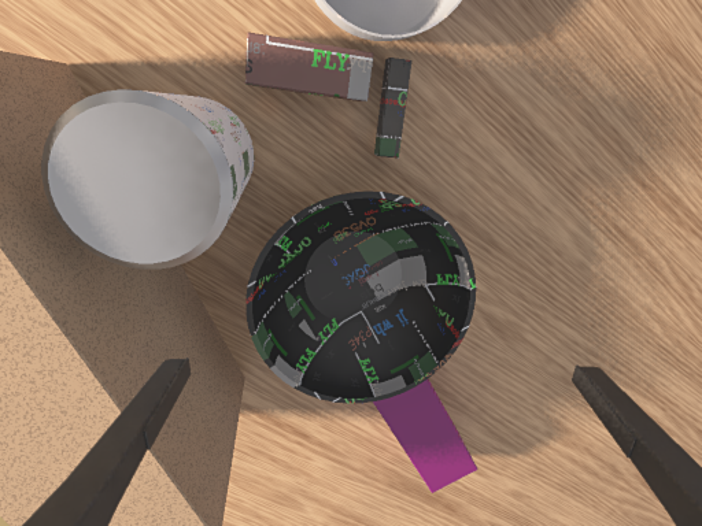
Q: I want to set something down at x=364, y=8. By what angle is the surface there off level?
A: about 0 deg
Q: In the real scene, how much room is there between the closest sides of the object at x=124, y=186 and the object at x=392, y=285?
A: about 2.6 cm
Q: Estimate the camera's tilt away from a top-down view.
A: about 22 deg
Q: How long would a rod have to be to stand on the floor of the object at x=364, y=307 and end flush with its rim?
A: about 4.6 cm
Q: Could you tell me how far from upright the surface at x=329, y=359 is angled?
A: about 38 deg
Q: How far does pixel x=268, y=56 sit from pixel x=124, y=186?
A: about 12.1 cm
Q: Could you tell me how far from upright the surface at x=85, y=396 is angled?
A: about 90 deg
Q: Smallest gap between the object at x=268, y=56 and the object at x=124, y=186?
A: about 1.8 cm
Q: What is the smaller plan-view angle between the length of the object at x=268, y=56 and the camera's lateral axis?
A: about 7 deg
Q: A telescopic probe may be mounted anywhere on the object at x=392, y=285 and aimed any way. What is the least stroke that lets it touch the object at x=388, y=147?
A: about 3.1 cm
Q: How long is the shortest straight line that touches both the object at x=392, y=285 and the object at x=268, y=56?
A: about 5.3 cm
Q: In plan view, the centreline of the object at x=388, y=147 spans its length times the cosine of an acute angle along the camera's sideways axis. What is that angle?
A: about 84 deg
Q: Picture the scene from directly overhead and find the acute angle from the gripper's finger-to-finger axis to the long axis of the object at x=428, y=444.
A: about 61 deg
